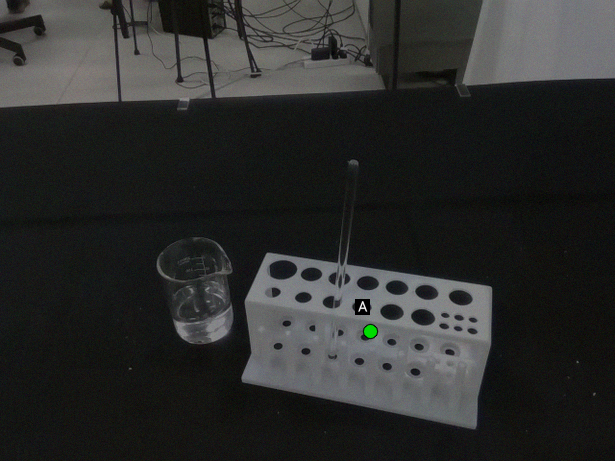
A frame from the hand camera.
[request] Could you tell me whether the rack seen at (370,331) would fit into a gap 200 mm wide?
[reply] yes
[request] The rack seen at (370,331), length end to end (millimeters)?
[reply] around 227 mm
